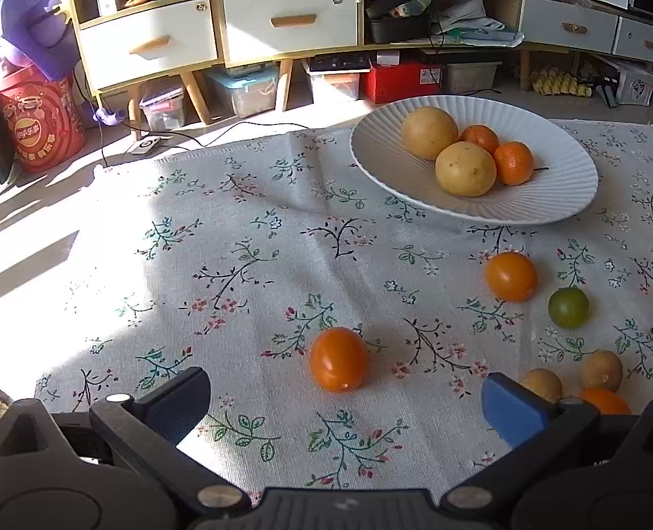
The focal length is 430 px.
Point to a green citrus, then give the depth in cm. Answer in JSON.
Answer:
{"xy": [568, 307], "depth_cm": 22.9}

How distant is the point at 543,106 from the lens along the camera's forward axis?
4.057 feet

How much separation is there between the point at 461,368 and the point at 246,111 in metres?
1.15

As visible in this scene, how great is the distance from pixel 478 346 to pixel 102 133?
51.27 inches

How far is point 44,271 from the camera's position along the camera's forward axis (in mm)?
776

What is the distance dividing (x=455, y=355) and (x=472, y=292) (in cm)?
5.6

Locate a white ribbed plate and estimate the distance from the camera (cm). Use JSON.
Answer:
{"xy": [558, 205], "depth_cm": 27.8}

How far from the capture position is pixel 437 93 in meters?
1.24

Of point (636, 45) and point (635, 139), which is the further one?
point (636, 45)

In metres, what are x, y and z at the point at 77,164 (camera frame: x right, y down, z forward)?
(-0.752, -0.305, 1.093)

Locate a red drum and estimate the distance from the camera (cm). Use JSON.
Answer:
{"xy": [38, 125], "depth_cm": 101.2}

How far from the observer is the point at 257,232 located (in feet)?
1.00

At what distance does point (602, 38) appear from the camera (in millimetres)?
1146

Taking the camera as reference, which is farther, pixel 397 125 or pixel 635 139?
pixel 635 139

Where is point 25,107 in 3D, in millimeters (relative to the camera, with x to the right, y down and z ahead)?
(-893, -469, 957)

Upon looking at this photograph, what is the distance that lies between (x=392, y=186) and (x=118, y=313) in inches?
8.41

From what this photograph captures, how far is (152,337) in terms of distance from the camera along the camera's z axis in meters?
0.24

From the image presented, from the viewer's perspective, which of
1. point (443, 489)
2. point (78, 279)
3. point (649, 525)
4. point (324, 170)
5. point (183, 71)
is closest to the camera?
point (649, 525)

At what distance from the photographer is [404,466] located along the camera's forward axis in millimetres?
185

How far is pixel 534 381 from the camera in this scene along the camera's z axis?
19.4 centimetres

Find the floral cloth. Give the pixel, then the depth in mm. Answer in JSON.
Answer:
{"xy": [246, 273], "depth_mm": 278}
